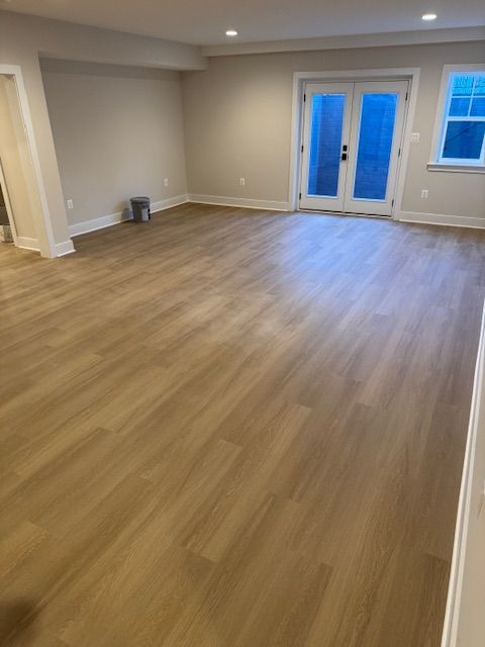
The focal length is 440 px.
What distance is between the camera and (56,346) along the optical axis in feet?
11.1

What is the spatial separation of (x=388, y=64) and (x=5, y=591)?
23.5 feet

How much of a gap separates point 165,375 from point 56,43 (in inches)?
161

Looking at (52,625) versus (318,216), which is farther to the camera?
(318,216)

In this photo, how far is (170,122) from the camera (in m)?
7.75

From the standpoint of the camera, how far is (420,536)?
1842mm

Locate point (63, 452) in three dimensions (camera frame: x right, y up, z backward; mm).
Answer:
(-938, -674, -2314)

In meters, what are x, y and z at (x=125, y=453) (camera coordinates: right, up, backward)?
(-0.61, -0.68, -2.31)

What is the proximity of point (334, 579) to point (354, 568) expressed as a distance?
0.10m

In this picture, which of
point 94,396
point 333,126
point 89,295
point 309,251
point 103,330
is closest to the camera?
point 94,396

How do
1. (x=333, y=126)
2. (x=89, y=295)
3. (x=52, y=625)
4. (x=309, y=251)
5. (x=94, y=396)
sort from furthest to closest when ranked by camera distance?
1. (x=333, y=126)
2. (x=309, y=251)
3. (x=89, y=295)
4. (x=94, y=396)
5. (x=52, y=625)

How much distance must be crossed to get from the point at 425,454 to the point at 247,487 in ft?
3.13

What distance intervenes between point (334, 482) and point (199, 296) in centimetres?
257

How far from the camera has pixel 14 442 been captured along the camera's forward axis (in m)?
2.39

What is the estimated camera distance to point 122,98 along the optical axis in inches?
262

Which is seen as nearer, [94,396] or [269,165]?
[94,396]

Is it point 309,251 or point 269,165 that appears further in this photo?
point 269,165

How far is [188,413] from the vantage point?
261 cm

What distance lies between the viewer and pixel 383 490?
207 cm

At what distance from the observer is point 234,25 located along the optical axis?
521 centimetres

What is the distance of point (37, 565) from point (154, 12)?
192 inches

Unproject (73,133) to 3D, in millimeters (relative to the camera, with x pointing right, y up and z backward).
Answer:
(-2290, 2564, -5988)

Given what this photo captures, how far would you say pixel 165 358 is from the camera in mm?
3209
